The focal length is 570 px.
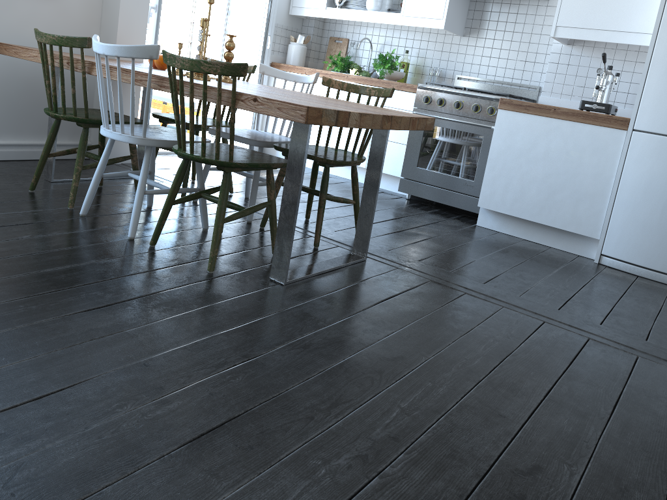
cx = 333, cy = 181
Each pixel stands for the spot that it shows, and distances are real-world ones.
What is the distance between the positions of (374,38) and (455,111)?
1456mm

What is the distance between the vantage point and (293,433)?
1343 millimetres

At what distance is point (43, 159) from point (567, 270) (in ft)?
9.38

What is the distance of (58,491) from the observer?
41.6 inches

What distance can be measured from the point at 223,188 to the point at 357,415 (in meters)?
1.11

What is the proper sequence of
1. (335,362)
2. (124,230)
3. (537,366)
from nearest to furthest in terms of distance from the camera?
(335,362) < (537,366) < (124,230)

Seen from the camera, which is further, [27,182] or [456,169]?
[456,169]

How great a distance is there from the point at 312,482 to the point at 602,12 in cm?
347

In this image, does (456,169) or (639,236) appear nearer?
(639,236)

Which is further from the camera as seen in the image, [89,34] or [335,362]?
[89,34]

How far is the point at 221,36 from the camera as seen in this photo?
528 centimetres

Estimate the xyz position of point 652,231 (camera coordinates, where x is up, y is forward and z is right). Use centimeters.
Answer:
(-28, 325, 181)

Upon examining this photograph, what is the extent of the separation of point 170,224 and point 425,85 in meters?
2.24

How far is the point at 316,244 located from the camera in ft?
9.21

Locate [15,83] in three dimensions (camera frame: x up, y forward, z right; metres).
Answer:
(0.60, 3.51, -1.94)

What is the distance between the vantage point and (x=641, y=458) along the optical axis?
4.85ft

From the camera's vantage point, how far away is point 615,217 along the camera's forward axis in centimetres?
338

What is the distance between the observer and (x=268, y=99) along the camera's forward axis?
206 centimetres

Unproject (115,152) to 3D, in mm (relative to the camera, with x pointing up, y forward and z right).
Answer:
(200, 3954, -1502)

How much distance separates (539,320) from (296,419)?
1321 millimetres

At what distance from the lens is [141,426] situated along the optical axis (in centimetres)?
127

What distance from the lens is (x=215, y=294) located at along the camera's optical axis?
206cm

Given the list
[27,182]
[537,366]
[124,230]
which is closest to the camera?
[537,366]
